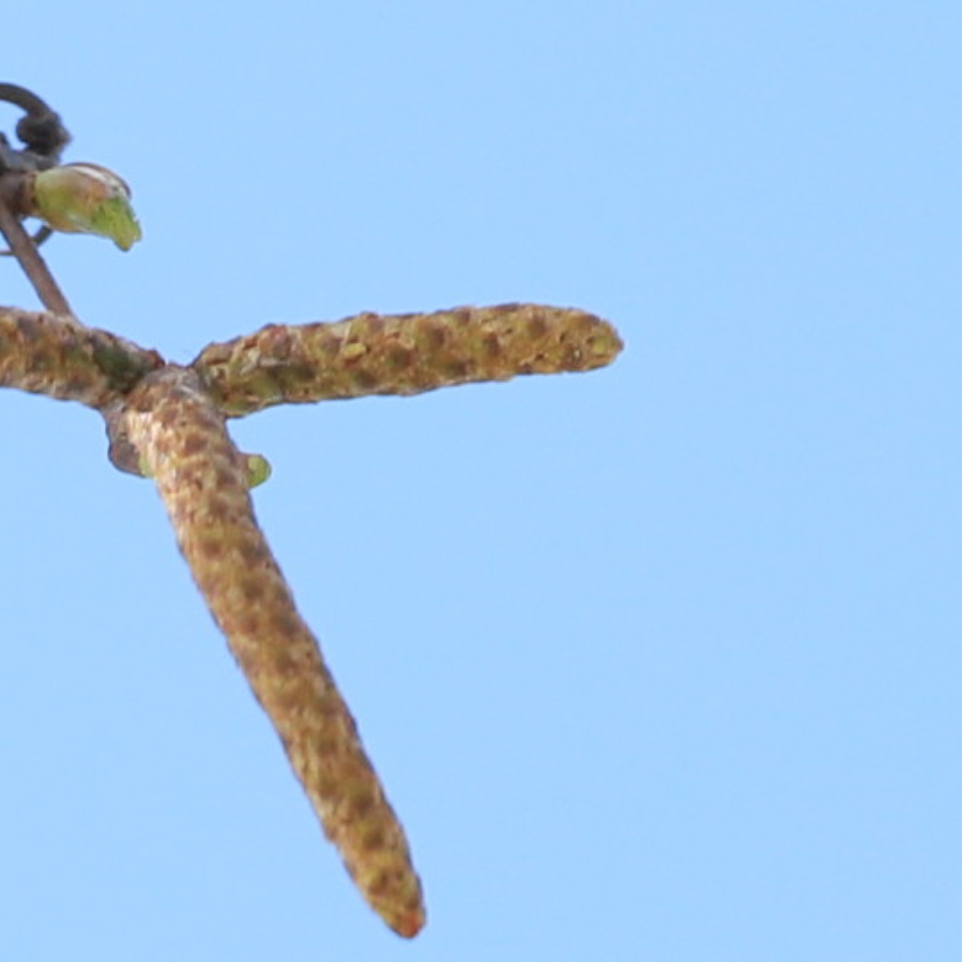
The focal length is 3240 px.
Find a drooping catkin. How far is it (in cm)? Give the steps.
Position in the image: (270, 637)
Edge pixels: (151, 376), (412, 932)
Apparent span = √((412 - 151)² + (932 - 376)²) = 614 px
True span ≈ 3.5 cm
Depth = focal length × true span / apparent span = 3240 × 3.5 / 614 = 18.5 cm
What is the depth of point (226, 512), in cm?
18.9
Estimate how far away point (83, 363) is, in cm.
20.1
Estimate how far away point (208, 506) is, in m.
0.19
